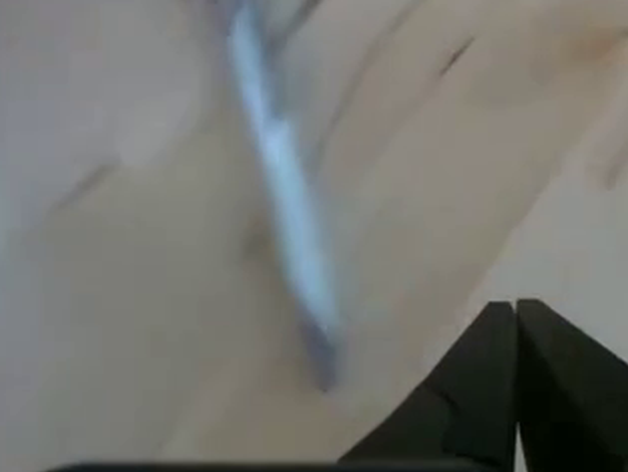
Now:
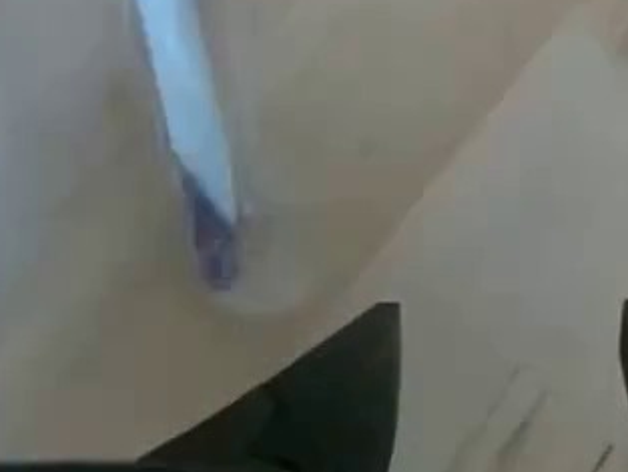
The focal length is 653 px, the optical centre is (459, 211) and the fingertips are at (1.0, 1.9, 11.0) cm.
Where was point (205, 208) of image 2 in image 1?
[312, 329]
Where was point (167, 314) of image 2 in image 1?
[285, 415]
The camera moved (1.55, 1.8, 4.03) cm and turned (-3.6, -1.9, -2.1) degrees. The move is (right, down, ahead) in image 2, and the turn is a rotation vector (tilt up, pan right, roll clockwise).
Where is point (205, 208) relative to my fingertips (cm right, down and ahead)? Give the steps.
In image 1: (312, 329)
Lens distortion: small
Corrected for the turn = (312, 329) rotated by (3.6, 1.9, 2.1) degrees = (332, 281)
Parallax in x = 332 - 205 = 127 px
Pixels from centre = 332 - 459 = -127 px
Depth = (focal length * move right - pixels from centre * move ahead) / parallax = (653 * 1.55 - (-127) * 4.03) / 127 = (1012.15 - (-511.81)) / 127 = 1523.96 / 127 = 12.0 cm
Right of the camera = (x - centre x) * depth / focal length = (205 - 459) * 12.0 / 653 = -4.7 cm
Down from the camera = (y - centre y) * depth / focal length = (208 - 211) * 12.0 / 653 = -0.1 cm
From the fingertips = (right, down, depth) - fingertips = (-4.7, -0.1, 12.0) - (1.0, 1.9, 11.0) = (-5.7, -2.0, 1.0) cm
Is that point where the fingertips would close? no
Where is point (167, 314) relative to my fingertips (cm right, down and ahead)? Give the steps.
In image 1: (285, 415)
Lens distortion: small
Corrected for the turn = (285, 415) rotated by (3.6, 1.9, 2.1) degrees = (304, 363)
Parallax in x = 304 - 167 = 137 px
Pixels from centre = 304 - 459 = -155 px
Depth = (focal length * move right - pixels from centre * move ahead) / parallax = (653 * 1.55 - (-155) * 4.03) / 137 = (1012.15 - (-624.65)) / 137 = 1636.8 / 137 = 11.9 cm
Right of the camera = (x - centre x) * depth / focal length = (167 - 459) * 11.9 / 653 = -5.3 cm
Down from the camera = (y - centre y) * depth / focal length = (314 - 211) * 11.9 / 653 = 1.9 cm
From the fingertips = (right, down, depth) - fingertips = (-5.3, 1.9, 11.9) - (1.0, 1.9, 11.0) = (-6.3, 0.0, 0.9) cm
Is that point where the fingertips would close? no
